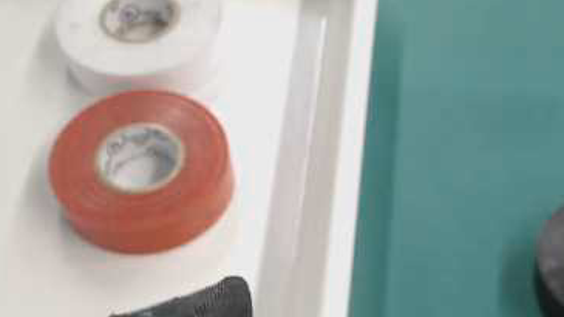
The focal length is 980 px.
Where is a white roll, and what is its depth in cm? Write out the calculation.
Location: (138, 28)
Opposite edges: (56, 29), (218, 29)
Span in the image = 218 - 56 = 162 px
Actual span: about 7.5 cm
Distance from the camera = focal length * actual span / span in the image = 980 * 7.5 / 162 = 45.4 cm
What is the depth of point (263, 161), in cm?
44.2
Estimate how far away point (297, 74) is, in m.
0.471
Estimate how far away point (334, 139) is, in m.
0.413
